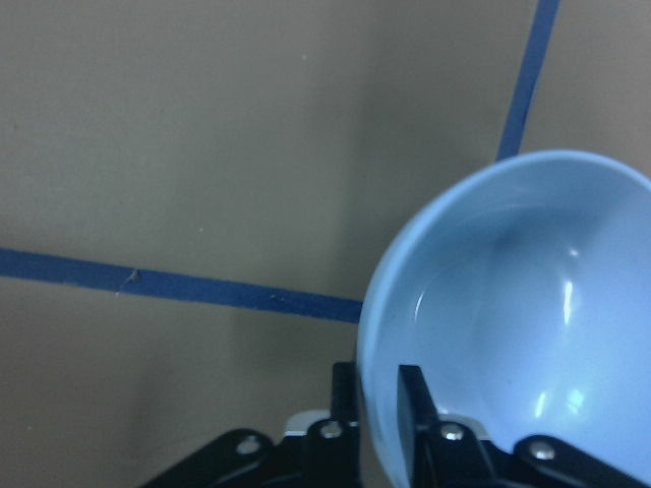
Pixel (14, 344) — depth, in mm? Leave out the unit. 188
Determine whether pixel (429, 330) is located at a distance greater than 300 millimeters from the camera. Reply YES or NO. NO
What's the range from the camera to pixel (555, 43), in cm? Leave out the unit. 22.9
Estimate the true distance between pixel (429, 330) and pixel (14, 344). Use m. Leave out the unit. 0.171
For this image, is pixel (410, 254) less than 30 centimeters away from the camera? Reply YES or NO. YES
